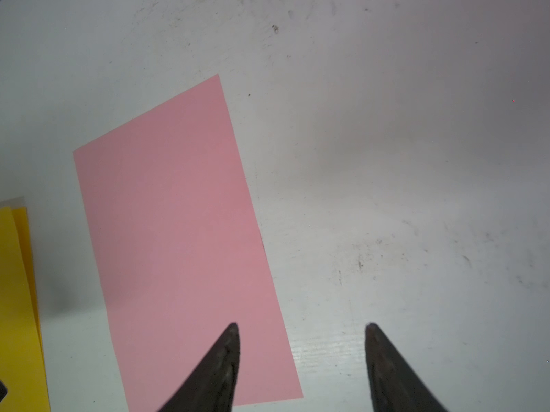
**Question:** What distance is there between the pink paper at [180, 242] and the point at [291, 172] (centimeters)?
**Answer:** 13.6 centimeters

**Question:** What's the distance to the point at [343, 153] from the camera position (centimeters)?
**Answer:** 19.7 centimeters

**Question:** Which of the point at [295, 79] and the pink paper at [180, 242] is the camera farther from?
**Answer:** the pink paper at [180, 242]

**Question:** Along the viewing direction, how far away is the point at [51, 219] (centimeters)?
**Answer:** 32.0 centimeters

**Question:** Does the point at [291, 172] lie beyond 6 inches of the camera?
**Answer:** yes

